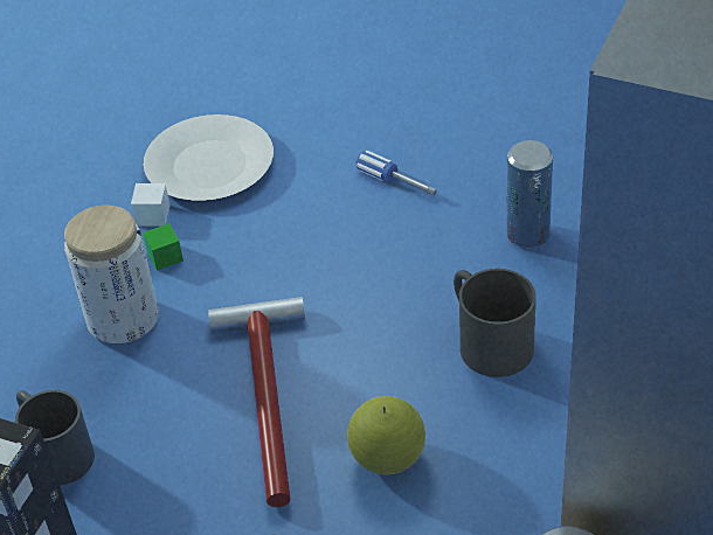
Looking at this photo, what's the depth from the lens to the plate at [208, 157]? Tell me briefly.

Approximately 6.3ft.

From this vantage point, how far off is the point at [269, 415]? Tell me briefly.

5.1ft from the camera.

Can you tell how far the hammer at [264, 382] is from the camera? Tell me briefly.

I'd estimate 5.2ft.

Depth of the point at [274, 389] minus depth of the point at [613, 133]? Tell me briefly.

Depth difference is 1.9ft.

